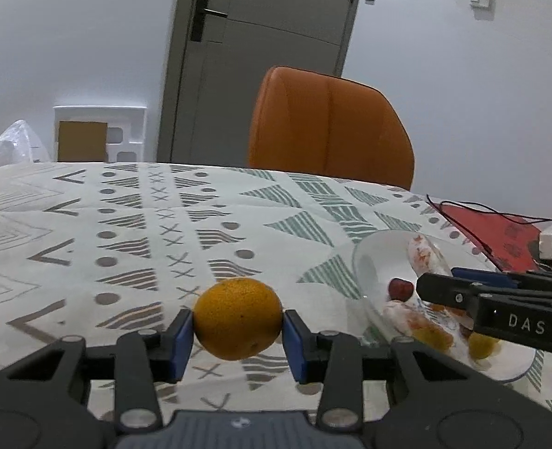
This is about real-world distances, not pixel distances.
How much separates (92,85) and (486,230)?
160.4 centimetres

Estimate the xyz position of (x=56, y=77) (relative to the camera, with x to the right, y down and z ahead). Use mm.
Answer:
(-993, -698, 1249)

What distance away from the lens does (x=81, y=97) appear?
4.407 ft

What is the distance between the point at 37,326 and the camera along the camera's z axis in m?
0.182

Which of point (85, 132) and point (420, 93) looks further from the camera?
point (85, 132)

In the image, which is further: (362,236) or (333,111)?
(333,111)

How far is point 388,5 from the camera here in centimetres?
129.8

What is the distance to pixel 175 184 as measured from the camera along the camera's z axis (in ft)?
1.363

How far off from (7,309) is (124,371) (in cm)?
19.1

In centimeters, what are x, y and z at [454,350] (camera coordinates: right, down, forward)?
(16.0, 10.8, 26.0)

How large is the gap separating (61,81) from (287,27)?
111.0 centimetres

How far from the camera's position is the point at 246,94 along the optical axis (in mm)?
1611

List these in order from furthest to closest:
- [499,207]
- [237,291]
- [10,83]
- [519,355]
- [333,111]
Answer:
[10,83] → [499,207] → [333,111] → [519,355] → [237,291]

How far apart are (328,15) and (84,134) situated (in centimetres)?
134.2

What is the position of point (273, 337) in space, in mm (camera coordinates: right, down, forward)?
(-1, 48, 142)

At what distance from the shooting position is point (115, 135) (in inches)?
58.03

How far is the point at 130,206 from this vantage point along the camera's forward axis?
13.67 inches

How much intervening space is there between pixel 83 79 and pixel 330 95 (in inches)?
46.76

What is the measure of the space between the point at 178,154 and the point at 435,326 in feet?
5.234

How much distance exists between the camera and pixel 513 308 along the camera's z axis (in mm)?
128

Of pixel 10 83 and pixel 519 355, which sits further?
pixel 10 83

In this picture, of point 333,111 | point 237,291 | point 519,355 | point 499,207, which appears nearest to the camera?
point 237,291

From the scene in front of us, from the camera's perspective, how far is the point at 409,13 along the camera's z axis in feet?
3.880
